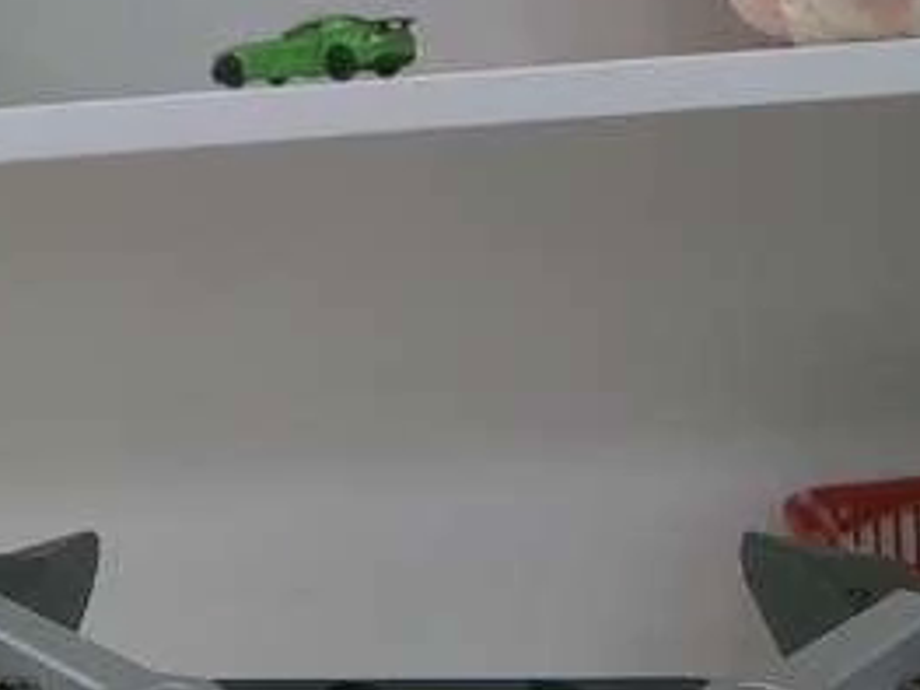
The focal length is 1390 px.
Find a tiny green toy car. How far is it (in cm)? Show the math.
Location: (341, 47)
Edge pixels: (220, 55), (416, 42)
Span in pixels = √((416 − 220)² + (55 − 42)²) = 196 px
Actual span ≈ 7.7 cm
Distance = focal length × actual span / span in pixels = 1390 × 7.7 / 196 = 54.6 cm
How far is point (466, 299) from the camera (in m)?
0.719
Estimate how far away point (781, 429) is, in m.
0.726
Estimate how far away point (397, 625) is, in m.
0.743
